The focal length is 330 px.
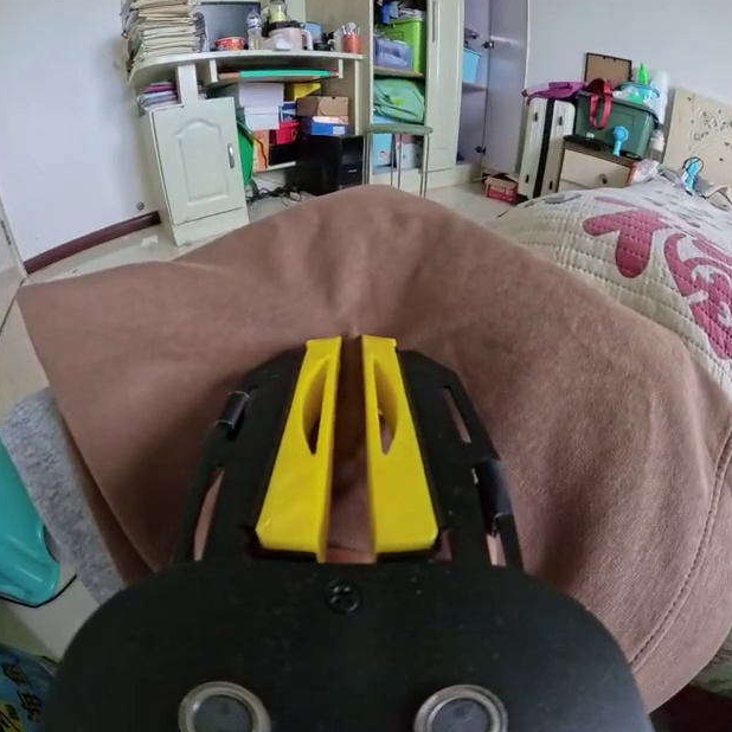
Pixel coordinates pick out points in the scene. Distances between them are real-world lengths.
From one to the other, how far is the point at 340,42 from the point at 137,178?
1701 millimetres

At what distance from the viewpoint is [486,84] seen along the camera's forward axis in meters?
2.559

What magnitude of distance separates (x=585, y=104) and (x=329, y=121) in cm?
197.7

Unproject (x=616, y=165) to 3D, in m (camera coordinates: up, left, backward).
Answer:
(1.281, -1.690, -1.568)

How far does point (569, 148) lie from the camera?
69.66 inches

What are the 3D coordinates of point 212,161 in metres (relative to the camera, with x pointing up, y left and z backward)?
(1.210, 0.923, -1.620)

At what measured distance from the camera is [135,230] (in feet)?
6.258

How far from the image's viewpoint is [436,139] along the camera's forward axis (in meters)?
2.568

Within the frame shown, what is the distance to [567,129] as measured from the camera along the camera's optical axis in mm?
1866

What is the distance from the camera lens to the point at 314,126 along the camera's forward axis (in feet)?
6.510

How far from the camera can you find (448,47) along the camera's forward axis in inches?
75.03

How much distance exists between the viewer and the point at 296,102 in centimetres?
192.4

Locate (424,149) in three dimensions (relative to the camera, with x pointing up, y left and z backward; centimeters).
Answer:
(191.6, -54.1, -254.8)

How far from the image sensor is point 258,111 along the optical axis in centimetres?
175.4

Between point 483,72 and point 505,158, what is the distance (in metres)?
0.963

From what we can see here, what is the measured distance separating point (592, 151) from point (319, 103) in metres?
1.975
